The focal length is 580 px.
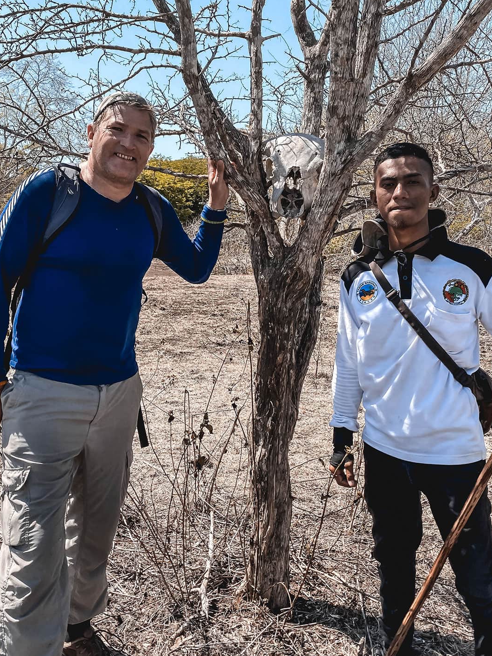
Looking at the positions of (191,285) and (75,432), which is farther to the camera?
(191,285)

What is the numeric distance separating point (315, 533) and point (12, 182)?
2568 mm

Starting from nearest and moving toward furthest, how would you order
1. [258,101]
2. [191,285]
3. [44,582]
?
[44,582] < [258,101] < [191,285]

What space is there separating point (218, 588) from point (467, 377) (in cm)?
165

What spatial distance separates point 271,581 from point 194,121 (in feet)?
6.86

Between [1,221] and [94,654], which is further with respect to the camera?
[94,654]

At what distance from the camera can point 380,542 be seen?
2.17 metres

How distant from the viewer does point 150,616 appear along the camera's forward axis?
2680 mm

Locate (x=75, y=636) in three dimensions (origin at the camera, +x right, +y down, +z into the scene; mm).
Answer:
(-683, 1229, 2346)

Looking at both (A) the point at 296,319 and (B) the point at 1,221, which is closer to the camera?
(B) the point at 1,221

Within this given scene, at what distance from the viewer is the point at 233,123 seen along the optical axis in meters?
2.33

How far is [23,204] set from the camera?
190cm

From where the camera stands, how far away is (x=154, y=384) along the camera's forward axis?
590cm

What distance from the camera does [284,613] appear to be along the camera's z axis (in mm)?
2645

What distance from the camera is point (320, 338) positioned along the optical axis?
8.33 metres

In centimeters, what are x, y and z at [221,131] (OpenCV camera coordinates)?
(-9, -73, 211)

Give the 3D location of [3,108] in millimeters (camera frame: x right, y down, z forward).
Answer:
(-1201, -1086, 2764)

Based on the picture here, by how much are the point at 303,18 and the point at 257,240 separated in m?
1.18

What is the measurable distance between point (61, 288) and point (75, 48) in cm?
109

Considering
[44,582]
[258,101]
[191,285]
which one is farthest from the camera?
[191,285]

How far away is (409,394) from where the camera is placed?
1999mm

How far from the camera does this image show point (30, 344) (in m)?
1.98

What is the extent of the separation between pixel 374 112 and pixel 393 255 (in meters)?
2.02
